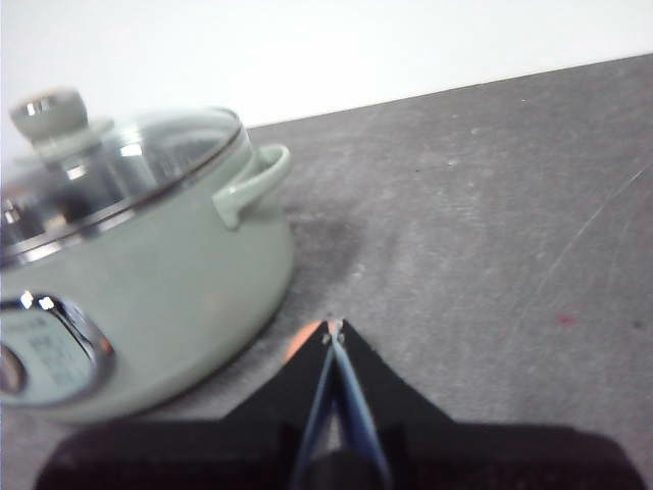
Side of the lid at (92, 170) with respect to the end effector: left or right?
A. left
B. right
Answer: A. left
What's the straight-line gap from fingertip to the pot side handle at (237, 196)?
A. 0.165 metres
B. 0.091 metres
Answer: A. 0.165 metres
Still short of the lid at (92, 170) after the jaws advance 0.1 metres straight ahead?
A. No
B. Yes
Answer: B. Yes
